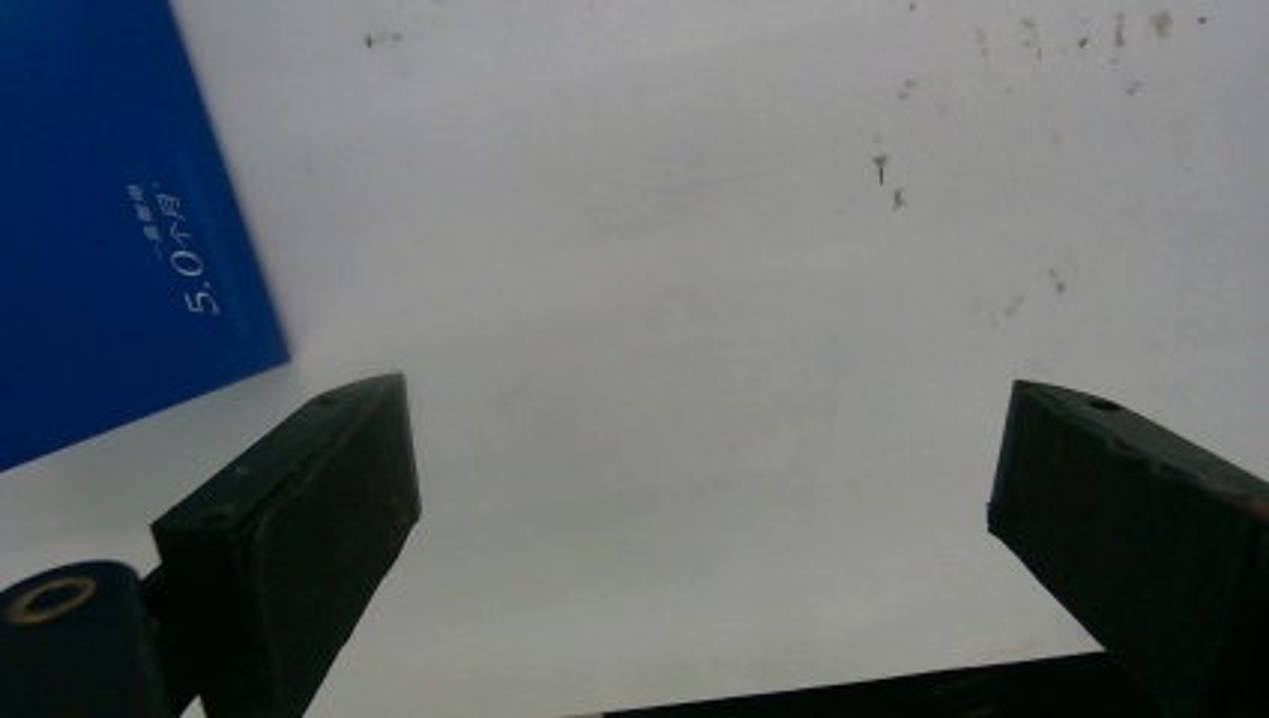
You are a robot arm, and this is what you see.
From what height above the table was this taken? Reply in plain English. The camera is 7.4 inches above the table.
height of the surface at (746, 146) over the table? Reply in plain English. Measured up from the table, the surface at (746, 146) is at 0.0 inches.
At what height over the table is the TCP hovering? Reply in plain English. To bring its tips level with the table, the hand must descend 3.2 inches.
